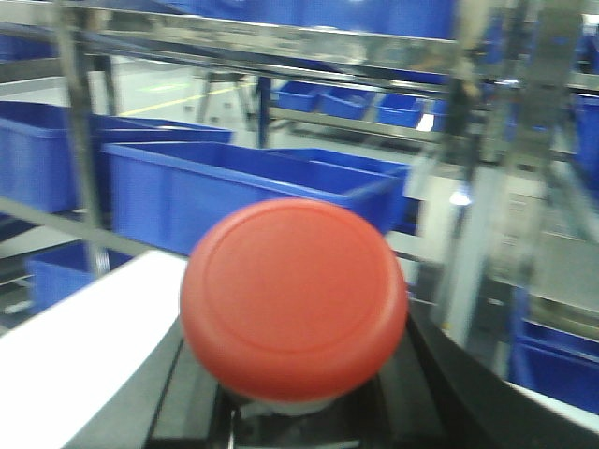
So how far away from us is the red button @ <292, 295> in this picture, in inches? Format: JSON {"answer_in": 3.0}
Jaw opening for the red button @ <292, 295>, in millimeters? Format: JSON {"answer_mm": 38}
